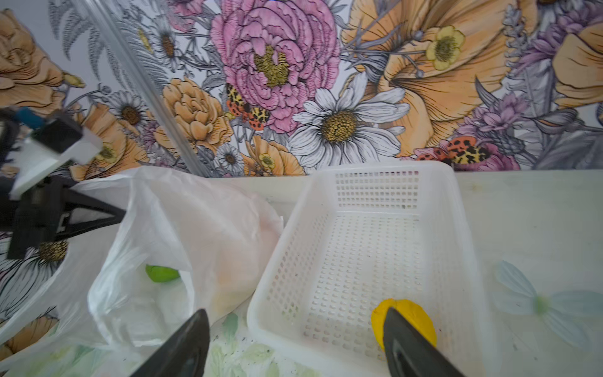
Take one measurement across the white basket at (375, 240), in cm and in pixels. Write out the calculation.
True size ≈ 26.9 cm
Opposite edges: (266, 268), (477, 268)
Size in the image = 477 − 266 = 211 px
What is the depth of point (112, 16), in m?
0.626
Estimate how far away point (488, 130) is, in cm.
44.9
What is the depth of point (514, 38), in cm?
35.7
